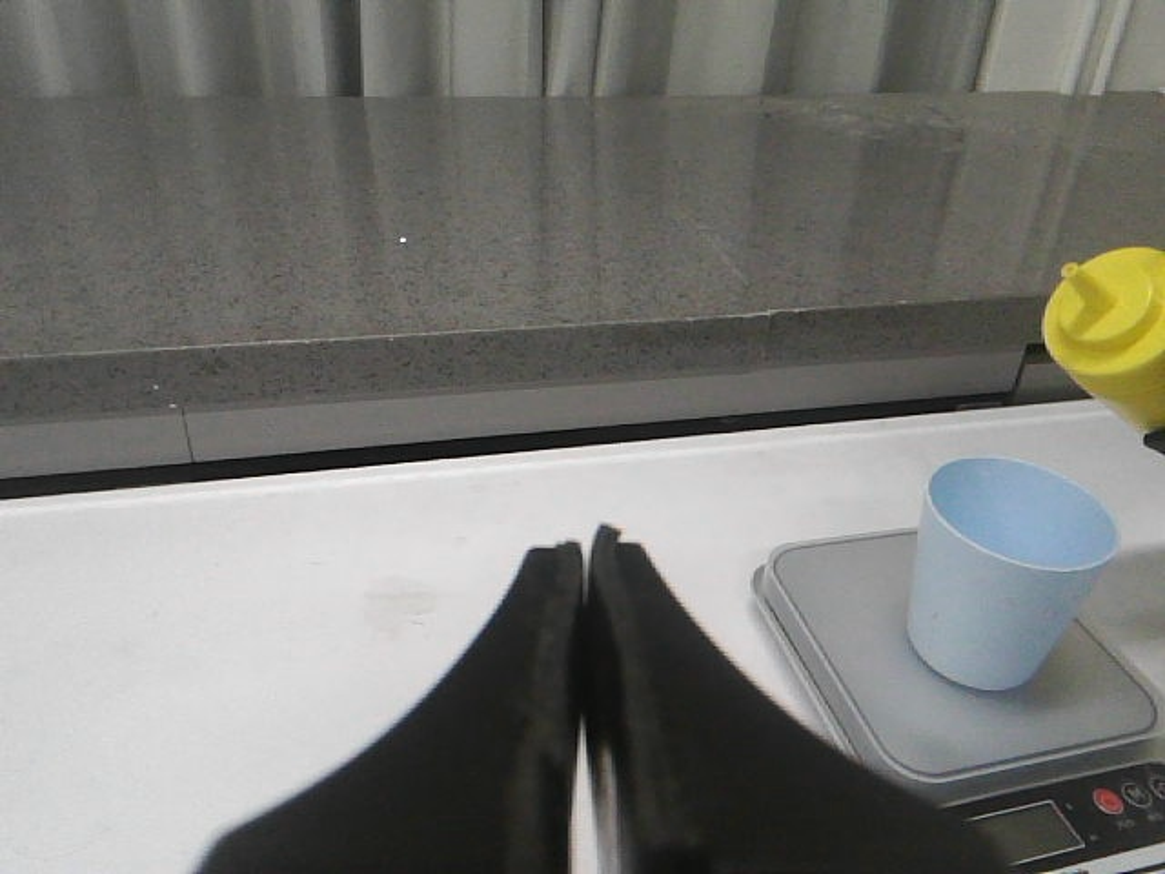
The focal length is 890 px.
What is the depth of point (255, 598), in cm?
48.0
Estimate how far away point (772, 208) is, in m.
0.759
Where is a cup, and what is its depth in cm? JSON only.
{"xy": [1005, 592], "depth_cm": 35.6}
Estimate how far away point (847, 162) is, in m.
0.890
